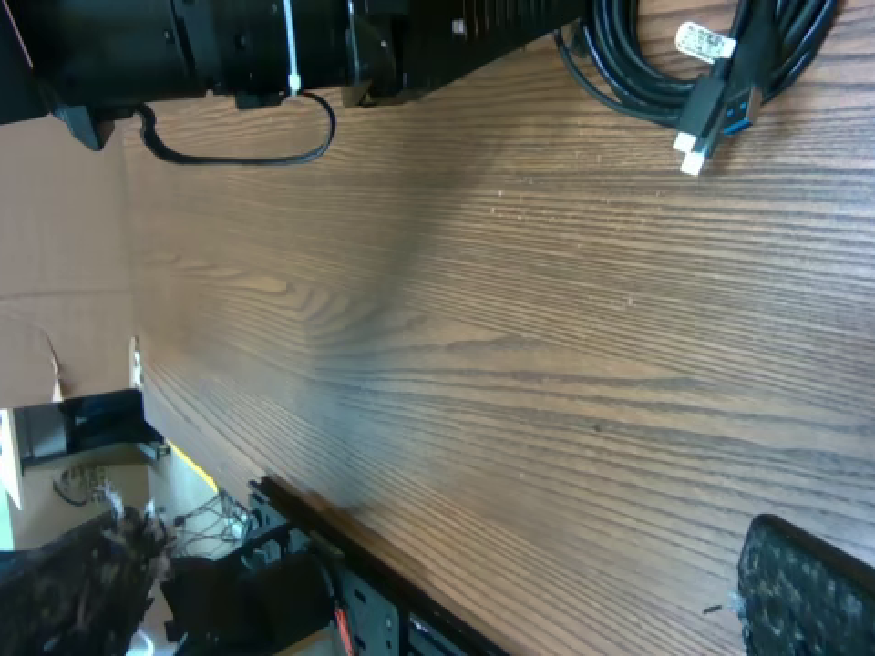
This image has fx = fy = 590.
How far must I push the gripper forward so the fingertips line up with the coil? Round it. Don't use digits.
eighteen centimetres
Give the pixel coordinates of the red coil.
no red coil in this image
